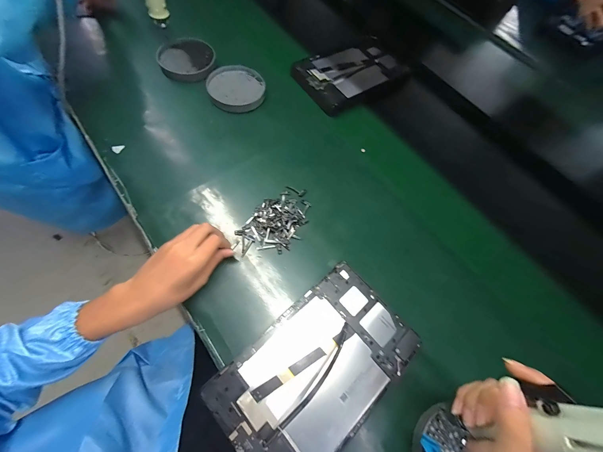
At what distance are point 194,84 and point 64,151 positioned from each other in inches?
13.00

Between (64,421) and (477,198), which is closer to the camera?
(64,421)

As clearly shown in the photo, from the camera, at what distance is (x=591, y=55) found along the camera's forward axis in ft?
2.657

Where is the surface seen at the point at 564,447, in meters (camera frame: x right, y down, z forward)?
(0.174, 0.147, 0.169)

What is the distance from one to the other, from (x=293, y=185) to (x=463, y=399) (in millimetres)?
359

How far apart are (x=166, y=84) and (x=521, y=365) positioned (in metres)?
0.674

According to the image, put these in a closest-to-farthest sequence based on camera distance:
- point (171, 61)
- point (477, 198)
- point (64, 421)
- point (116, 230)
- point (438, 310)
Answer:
point (64, 421)
point (438, 310)
point (171, 61)
point (477, 198)
point (116, 230)

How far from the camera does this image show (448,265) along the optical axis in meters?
0.452

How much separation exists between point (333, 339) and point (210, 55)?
0.597 metres

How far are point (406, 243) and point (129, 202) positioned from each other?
468 mm

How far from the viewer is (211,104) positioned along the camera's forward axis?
48.8cm

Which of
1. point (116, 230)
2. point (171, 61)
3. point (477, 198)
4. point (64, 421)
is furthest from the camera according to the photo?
point (116, 230)

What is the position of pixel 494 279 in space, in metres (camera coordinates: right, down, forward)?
(0.328, 0.091, 0.432)

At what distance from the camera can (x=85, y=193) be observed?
641mm

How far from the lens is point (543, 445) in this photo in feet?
0.588

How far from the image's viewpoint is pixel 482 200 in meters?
0.799

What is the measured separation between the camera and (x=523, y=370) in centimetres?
21.4

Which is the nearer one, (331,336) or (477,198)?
(331,336)

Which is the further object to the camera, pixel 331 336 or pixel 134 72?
pixel 134 72

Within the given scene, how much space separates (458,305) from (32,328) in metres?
0.573

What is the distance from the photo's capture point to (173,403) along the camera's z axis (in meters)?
0.365

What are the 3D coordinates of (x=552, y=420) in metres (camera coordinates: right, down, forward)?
(0.179, 0.139, 0.181)

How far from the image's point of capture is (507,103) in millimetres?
1109
